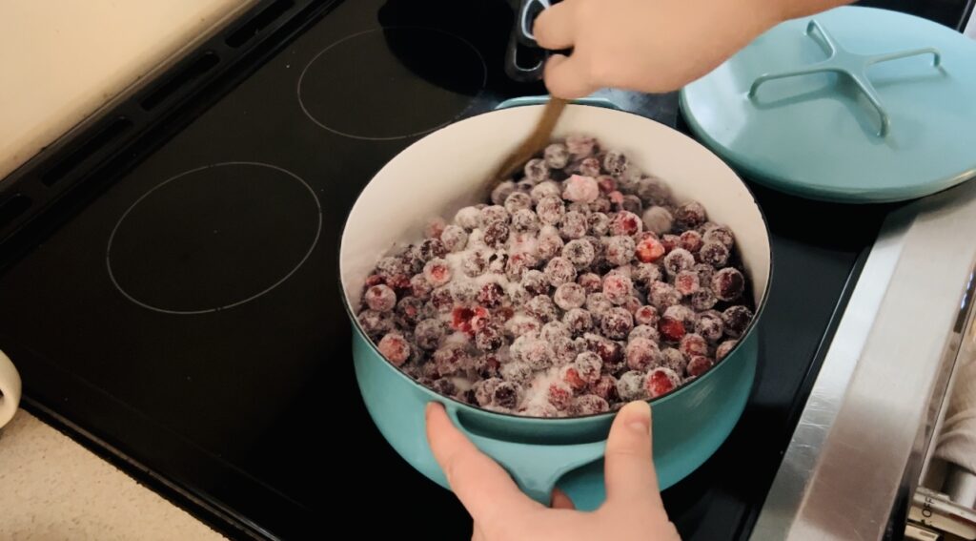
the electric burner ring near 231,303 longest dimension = 14.7 cm.
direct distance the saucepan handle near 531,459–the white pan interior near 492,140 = 23.5 cm.
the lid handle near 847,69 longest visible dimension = 12.7 cm.
